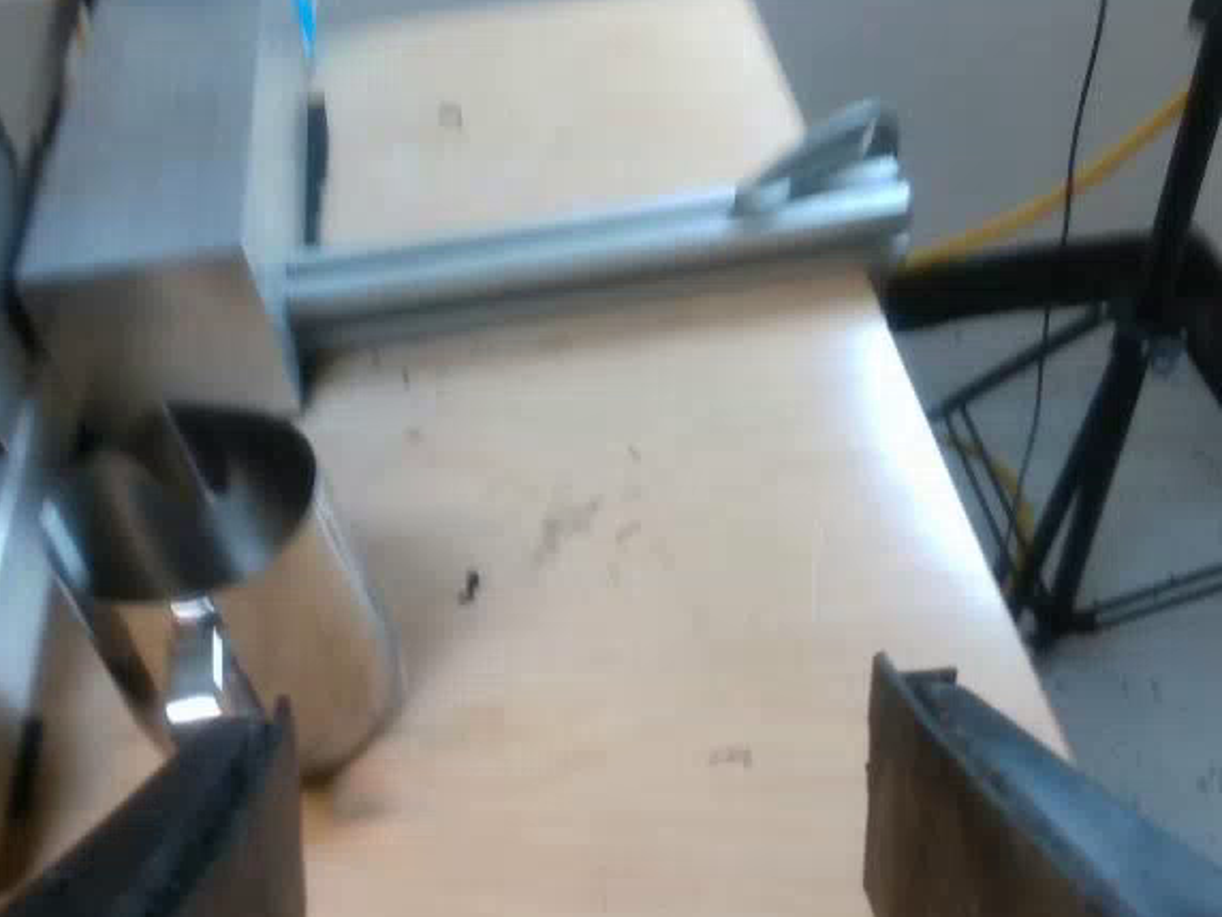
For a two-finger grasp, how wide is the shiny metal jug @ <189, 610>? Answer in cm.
Best guess: 6.8 centimetres.
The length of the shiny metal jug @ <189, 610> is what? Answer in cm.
Best guess, 11.2 centimetres.
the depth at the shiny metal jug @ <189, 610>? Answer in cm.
31.7 centimetres.
